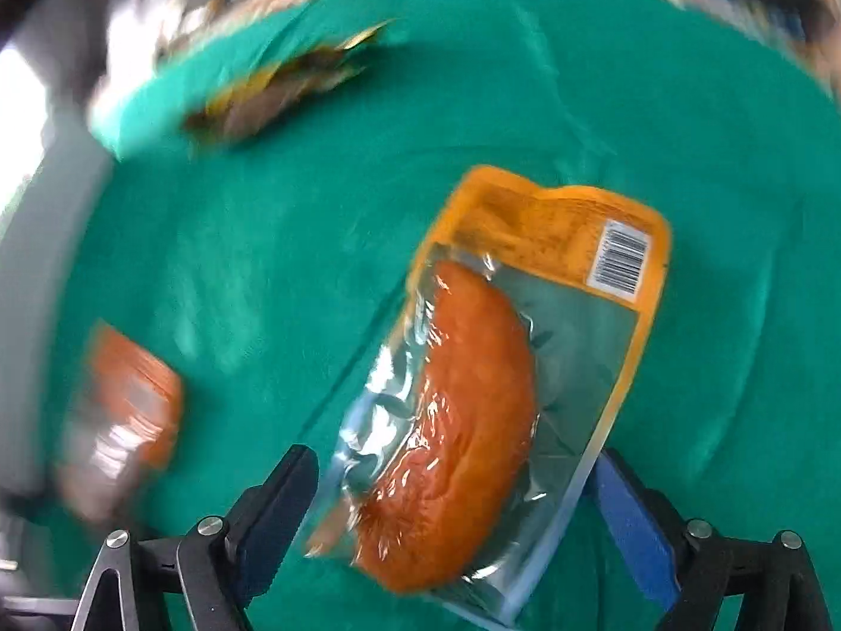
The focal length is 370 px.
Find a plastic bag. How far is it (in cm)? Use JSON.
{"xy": [477, 426], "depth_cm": 9.5}
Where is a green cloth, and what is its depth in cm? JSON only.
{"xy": [617, 68], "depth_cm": 16.4}
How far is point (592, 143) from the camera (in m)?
0.146
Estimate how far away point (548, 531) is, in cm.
9.7
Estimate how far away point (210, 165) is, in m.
0.173
